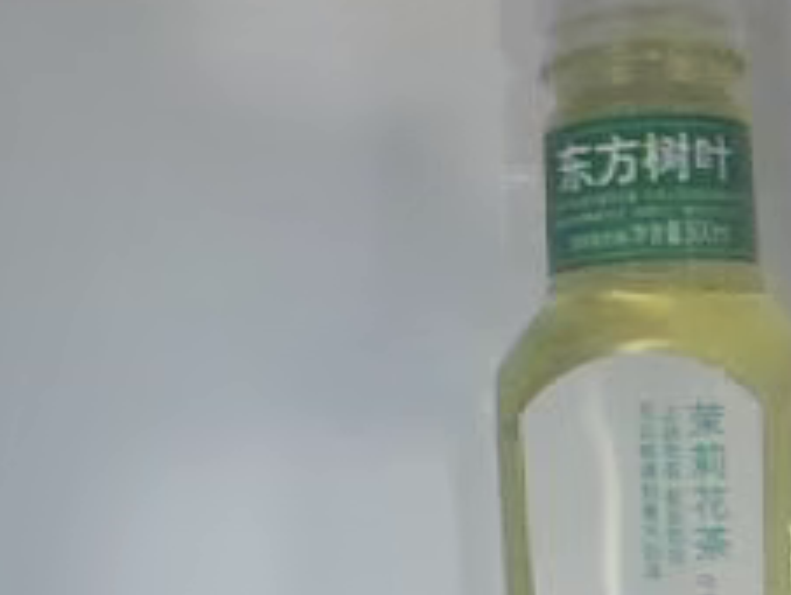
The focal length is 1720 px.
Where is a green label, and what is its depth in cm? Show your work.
Location: (649, 187)
Edge pixels: (550, 197), (750, 186)
Size in the image = √((750 - 550)² + (197 - 186)²) = 200 px
True size ≈ 3.8 cm
Depth = focal length · true size / size in the image = 1720 · 3.8 / 200 = 32.7 cm
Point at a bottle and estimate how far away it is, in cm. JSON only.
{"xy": [656, 393], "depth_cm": 30.8}
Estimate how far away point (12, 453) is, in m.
0.39
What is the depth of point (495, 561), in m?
0.38
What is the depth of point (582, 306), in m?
0.32
